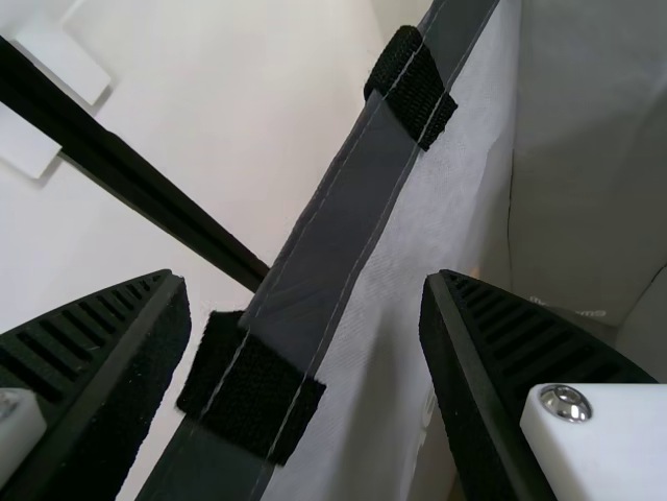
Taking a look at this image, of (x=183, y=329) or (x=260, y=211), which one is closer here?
(x=183, y=329)

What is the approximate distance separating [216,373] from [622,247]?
0.999ft

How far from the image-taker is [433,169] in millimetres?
162

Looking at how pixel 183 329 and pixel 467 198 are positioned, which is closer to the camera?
pixel 183 329

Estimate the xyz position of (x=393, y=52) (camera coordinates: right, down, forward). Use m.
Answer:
(0.021, -0.066, 0.140)

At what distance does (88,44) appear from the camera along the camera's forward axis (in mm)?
320

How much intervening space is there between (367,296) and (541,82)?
149 millimetres

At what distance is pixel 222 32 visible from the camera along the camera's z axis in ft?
1.410

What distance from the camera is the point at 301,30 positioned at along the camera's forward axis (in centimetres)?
54.1

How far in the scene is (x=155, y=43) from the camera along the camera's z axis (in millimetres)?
368

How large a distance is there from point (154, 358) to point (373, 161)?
0.292ft

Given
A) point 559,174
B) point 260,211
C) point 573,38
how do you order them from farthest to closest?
point 260,211, point 559,174, point 573,38

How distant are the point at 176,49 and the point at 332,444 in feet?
1.267

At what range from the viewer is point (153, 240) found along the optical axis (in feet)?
1.298

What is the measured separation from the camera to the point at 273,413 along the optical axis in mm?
115

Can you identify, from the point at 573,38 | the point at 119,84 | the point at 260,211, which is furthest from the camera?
the point at 260,211

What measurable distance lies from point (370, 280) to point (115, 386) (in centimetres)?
8.6

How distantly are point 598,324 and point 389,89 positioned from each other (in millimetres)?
381

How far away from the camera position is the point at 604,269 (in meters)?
0.322

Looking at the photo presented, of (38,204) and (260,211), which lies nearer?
(38,204)

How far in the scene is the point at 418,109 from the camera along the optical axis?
0.148 metres

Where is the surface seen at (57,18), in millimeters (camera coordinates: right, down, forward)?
(-205, -168, 300)

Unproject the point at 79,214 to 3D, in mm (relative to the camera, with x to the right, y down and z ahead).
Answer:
(-211, -25, 335)
